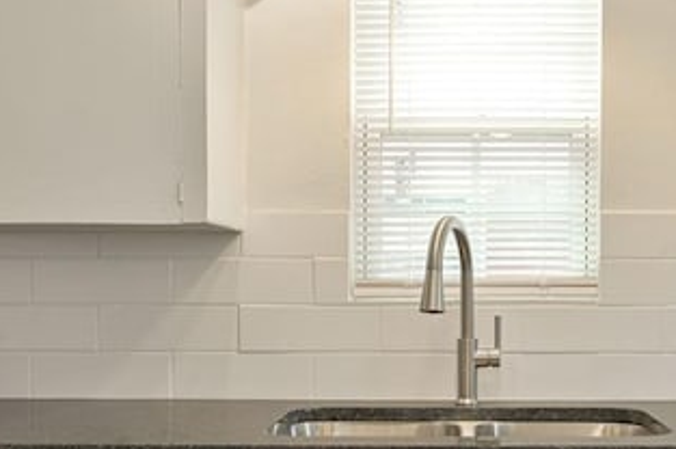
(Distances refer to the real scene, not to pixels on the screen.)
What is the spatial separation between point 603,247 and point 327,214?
656mm

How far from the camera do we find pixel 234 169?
2191 millimetres

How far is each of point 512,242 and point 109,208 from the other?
2.96 feet

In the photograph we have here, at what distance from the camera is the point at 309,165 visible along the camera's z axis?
2257mm

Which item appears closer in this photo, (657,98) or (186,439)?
(186,439)

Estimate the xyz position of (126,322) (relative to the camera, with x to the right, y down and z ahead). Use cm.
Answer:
(-49, 23, 227)

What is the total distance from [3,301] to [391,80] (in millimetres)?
1043

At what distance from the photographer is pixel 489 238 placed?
221cm

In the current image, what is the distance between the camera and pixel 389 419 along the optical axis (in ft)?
7.00

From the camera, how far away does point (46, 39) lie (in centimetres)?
200

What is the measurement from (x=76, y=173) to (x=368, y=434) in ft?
2.75

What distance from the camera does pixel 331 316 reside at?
2.22 meters

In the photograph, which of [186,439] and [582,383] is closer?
[186,439]

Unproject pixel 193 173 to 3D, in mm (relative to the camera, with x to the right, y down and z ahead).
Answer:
(-286, -99, 1958)

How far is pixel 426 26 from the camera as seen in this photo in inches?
88.8

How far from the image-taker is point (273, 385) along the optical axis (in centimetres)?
222

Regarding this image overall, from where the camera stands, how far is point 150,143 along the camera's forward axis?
1.97 metres

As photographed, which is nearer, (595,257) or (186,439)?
(186,439)

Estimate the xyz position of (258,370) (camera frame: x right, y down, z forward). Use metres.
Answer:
(-0.18, 0.34, 2.23)

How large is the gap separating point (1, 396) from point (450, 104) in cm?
125

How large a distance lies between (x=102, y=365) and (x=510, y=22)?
49.2 inches
